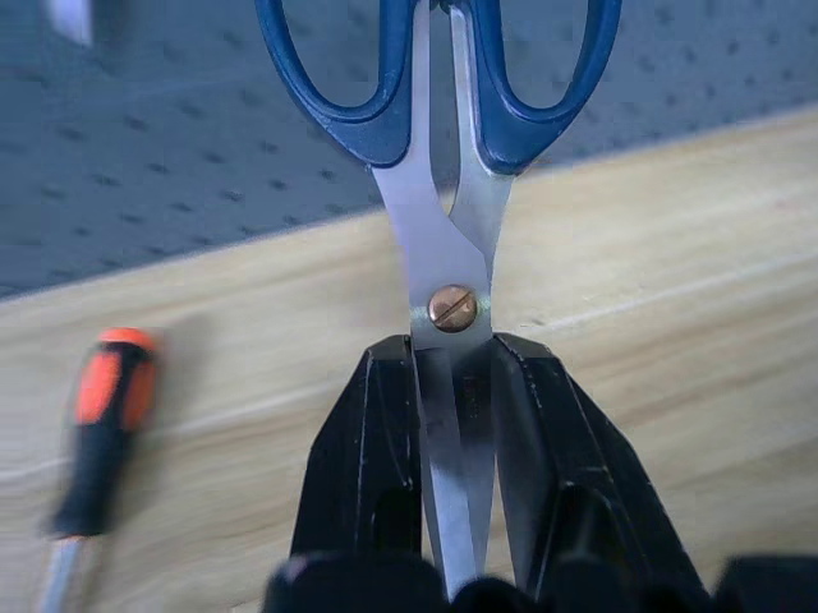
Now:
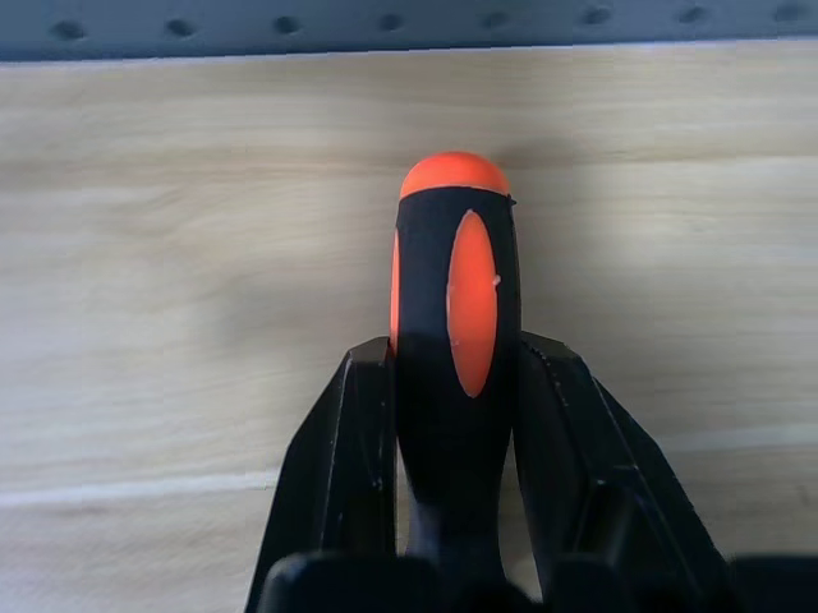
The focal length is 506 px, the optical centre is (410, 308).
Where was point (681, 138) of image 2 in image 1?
[329, 267]
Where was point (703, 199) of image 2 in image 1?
[338, 291]
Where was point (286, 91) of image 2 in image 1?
[137, 286]
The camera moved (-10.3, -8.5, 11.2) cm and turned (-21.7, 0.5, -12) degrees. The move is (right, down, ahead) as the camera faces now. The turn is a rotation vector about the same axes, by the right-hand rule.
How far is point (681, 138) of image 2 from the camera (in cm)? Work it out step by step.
Same point in image 1: (329, 267)
Lens distortion: small
Corrected for the turn = (329, 267) rotated by (21.7, -0.5, 12) degrees = (348, 39)
Disparity in x = 348 - 681 = -333 px
Pixels from centre = 348 - 410 = -62 px
Depth = (focal length * move right - pixels from centre * move ahead) / disparity = (506 * (-10.3) - (-62) * 11.2) / (-333) = (-5211.8 - (-694.4)) / (-333) = -4517.4 / (-333) = 13.6 cm
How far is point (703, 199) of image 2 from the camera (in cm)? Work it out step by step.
Same point in image 1: (338, 291)
Lens distortion: small
Corrected for the turn = (338, 291) rotated by (21.7, -0.5, 12) degrees = (353, 71)
Disparity in x = 353 - 703 = -350 px
Pixels from centre = 353 - 410 = -57 px
Depth = (focal length * move right - pixels from centre * move ahead) / disparity = (506 * (-10.3) - (-57) * 11.2) / (-350) = (-5211.8 - (-638.4)) / (-350) = -4573.4 / (-350) = 13.1 cm
